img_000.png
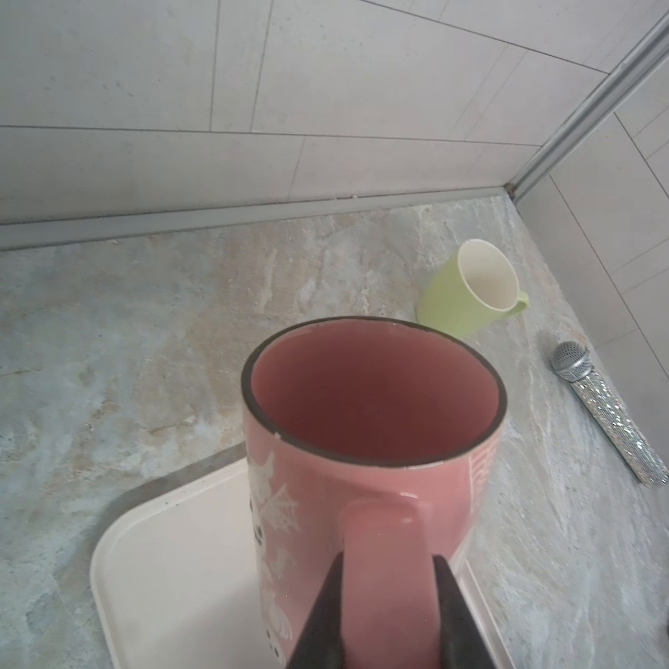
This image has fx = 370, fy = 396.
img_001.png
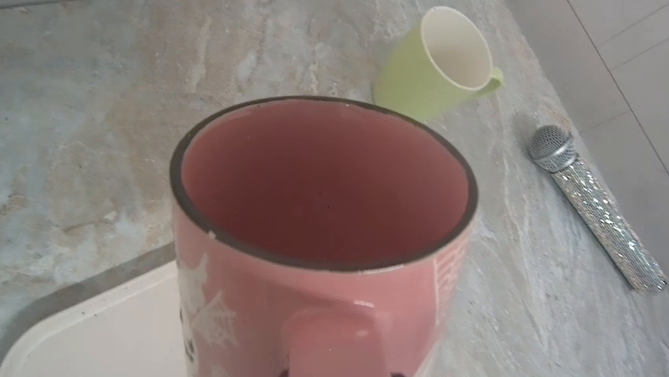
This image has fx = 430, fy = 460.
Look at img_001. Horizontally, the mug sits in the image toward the right.
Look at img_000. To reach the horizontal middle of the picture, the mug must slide left.
